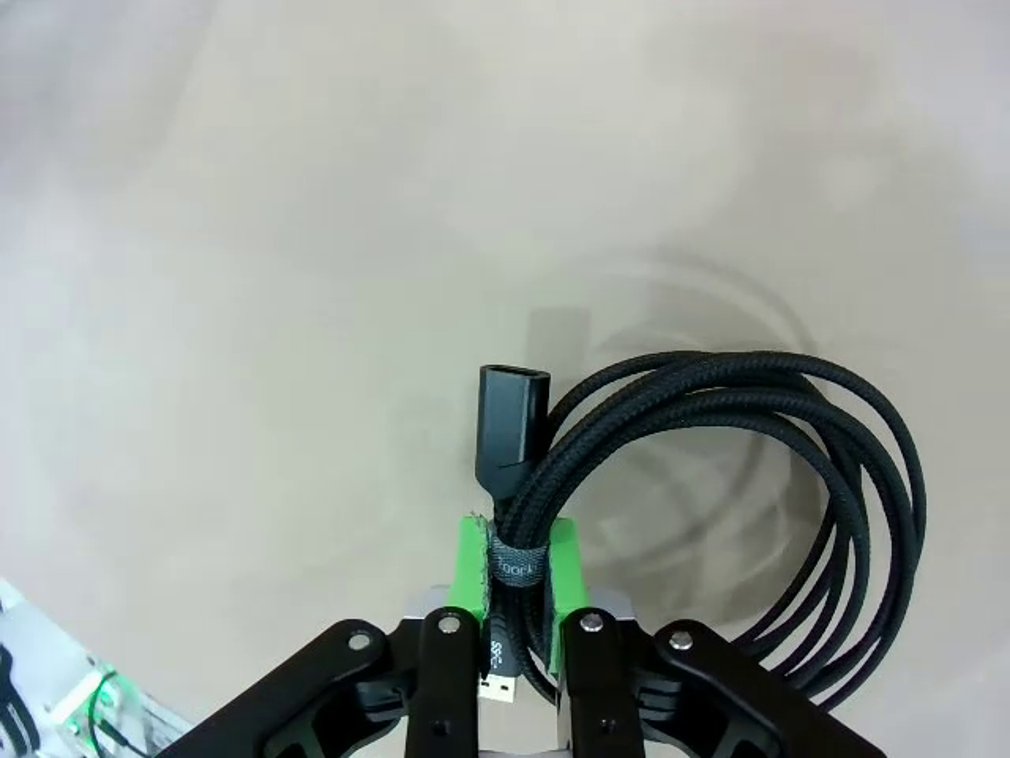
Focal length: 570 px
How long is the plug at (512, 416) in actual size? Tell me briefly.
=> I make the plug at (512, 416) about 1.3 inches.
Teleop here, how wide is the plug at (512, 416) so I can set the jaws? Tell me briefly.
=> About 0.6 inches, judging by the image.
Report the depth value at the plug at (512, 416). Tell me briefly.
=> Approximately 5.2 inches.
